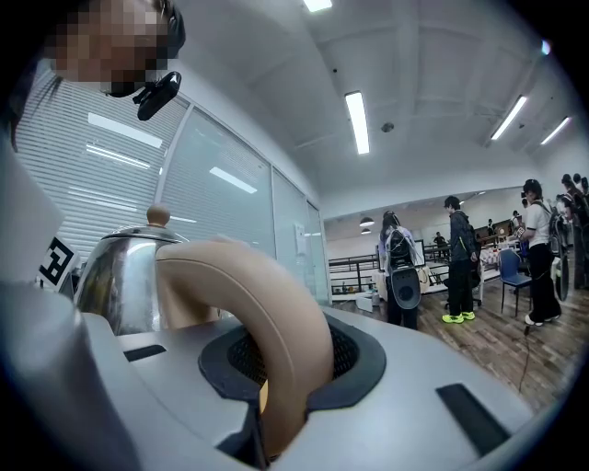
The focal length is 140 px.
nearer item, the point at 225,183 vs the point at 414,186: the point at 225,183
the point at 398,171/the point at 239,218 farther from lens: the point at 398,171
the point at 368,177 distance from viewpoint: 3.1 metres
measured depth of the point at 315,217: 3.0 metres
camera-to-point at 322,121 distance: 2.2 metres
